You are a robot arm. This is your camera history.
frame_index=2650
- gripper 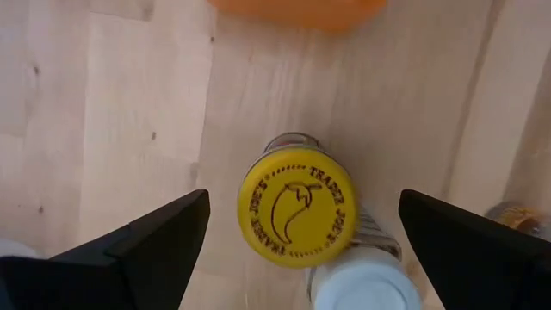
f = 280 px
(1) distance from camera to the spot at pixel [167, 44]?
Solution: 20.3 centimeters
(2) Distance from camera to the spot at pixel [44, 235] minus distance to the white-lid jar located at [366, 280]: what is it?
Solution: 12.0 centimeters
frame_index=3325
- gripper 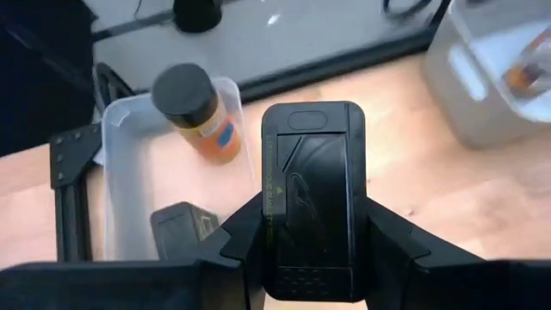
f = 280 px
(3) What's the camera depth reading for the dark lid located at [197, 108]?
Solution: 19.7 centimeters
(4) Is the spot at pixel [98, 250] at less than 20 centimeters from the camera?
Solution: no
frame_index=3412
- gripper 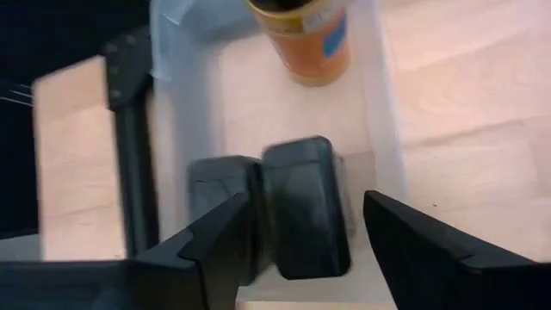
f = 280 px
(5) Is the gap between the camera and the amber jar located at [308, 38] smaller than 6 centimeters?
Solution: no
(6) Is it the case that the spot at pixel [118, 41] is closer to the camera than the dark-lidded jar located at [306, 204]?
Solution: no
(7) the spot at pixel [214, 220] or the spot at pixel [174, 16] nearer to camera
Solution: the spot at pixel [214, 220]
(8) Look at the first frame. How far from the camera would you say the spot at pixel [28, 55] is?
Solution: 20.8 centimeters
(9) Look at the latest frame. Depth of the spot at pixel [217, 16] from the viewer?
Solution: 19.6 centimeters
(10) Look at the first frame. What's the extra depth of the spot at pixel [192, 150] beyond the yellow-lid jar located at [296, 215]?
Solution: 10.7 centimeters
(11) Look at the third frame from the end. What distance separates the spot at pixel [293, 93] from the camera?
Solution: 20.4 centimeters
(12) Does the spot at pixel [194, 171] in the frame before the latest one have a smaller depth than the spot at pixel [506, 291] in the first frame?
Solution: no
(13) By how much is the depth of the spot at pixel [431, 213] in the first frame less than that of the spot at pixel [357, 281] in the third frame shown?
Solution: 9.5 centimeters
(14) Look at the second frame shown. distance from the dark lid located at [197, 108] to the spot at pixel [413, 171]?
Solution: 21.8 centimeters
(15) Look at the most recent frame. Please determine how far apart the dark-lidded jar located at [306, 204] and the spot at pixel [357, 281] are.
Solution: 10.4 centimeters
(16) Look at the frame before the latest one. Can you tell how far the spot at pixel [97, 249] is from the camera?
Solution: 27.6 centimeters
